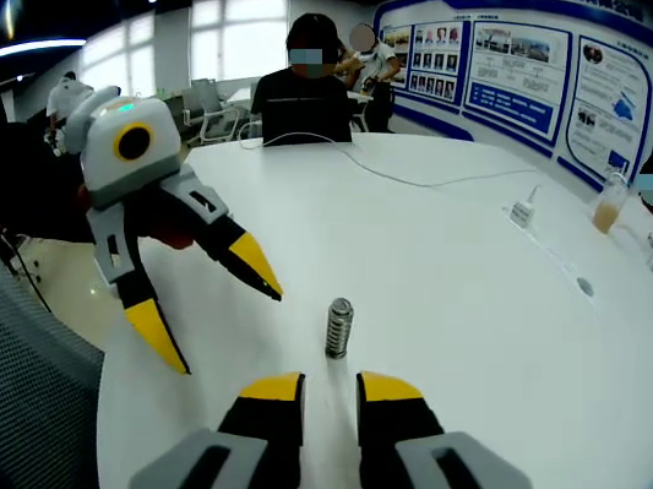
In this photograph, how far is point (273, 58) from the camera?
3494mm

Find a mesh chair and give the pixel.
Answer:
(21, 392)

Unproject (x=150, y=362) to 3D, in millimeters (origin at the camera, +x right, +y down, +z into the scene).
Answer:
(-146, 95, 159)

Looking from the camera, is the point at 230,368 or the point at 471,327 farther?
the point at 471,327

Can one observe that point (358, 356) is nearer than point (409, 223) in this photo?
Yes

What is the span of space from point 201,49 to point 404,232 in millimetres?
4741

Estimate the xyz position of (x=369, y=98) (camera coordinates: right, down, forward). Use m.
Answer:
(0.366, -1.273, 1.970)

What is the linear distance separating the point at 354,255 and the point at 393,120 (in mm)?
4172

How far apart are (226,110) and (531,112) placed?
255.9 cm

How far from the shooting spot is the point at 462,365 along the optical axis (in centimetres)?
17.1

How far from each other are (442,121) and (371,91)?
1.174m

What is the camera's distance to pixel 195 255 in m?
0.267

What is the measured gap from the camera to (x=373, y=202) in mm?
373

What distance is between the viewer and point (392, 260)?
0.273 meters

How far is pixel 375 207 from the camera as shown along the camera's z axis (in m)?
0.363

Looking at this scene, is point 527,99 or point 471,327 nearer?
point 471,327

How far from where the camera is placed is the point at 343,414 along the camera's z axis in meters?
0.145

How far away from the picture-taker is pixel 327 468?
113 mm
